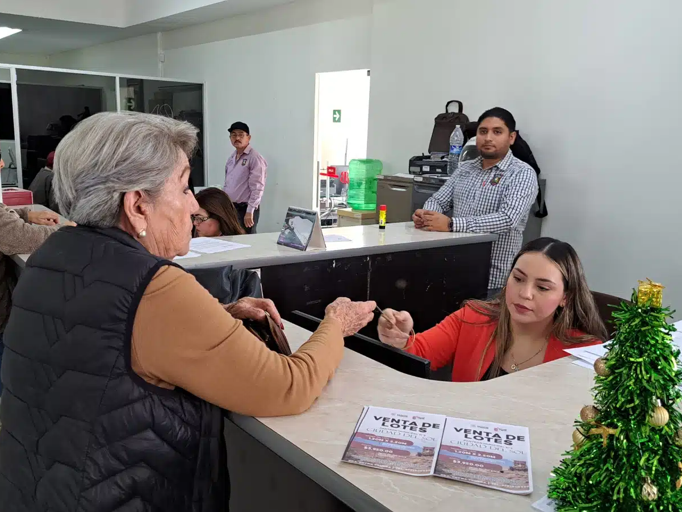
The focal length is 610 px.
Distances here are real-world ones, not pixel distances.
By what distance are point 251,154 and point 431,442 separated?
5.68 metres

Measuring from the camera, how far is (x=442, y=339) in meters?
2.18

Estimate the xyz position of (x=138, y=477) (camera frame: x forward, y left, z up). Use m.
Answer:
(1.09, 0.36, -0.40)

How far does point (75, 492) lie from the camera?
3.49ft

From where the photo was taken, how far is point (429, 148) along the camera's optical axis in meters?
5.12

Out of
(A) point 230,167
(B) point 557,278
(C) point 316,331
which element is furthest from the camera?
(A) point 230,167

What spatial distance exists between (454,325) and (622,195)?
247 cm

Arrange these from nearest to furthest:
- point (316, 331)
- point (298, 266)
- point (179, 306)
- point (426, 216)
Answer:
1. point (179, 306)
2. point (316, 331)
3. point (298, 266)
4. point (426, 216)

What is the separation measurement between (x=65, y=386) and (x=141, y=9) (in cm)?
876

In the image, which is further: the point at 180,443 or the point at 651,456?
the point at 180,443

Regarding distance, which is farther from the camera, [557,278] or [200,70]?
[200,70]

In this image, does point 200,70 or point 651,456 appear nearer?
point 651,456

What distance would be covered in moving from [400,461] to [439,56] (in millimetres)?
4632

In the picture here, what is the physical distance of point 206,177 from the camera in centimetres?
903

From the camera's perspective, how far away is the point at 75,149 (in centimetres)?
115

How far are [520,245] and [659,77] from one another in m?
1.33

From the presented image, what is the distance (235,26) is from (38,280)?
7539mm

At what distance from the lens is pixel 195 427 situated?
1149 millimetres

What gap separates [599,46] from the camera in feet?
13.4

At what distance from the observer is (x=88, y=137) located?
1148 mm

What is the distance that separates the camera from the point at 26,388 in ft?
3.67

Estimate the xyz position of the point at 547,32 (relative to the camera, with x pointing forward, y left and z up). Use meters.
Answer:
(4.38, -1.46, 1.59)

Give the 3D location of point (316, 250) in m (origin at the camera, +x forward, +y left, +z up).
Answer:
(2.92, 0.12, 0.03)
